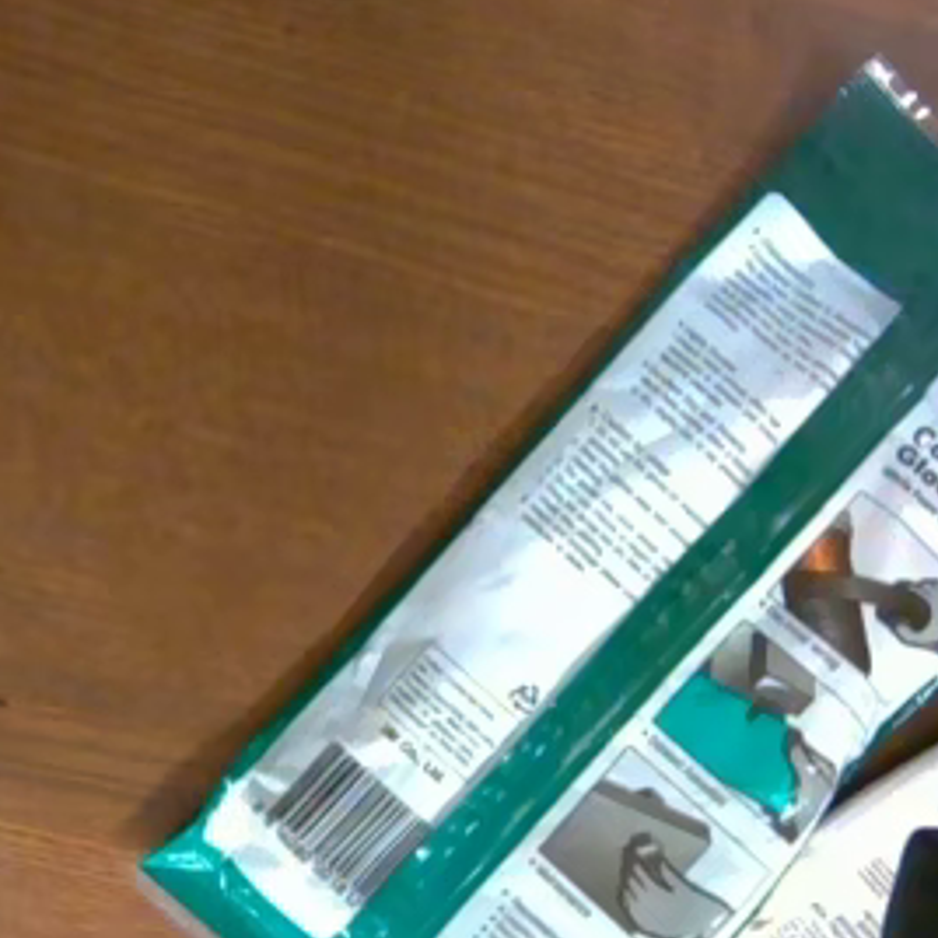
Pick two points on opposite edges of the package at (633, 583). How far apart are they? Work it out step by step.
True size ≈ 12.5 cm
Edges: (509, 469), (838, 772)
Apparent size = √((838 − 509)² + (772 − 469)²) = 447 px
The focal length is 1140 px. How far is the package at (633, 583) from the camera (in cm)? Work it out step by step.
Distance from the camera = focal length × true size ÷ apparent size = 1140 × 12.5 ÷ 447 = 31.9 cm
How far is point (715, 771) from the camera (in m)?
0.317
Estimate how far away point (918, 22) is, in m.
0.329
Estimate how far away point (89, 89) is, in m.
0.319
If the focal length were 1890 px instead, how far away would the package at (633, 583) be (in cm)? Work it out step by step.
Distance from the camera = focal length × true size ÷ apparent size = 1890 × 12.5 ÷ 447 = 52.9 cm
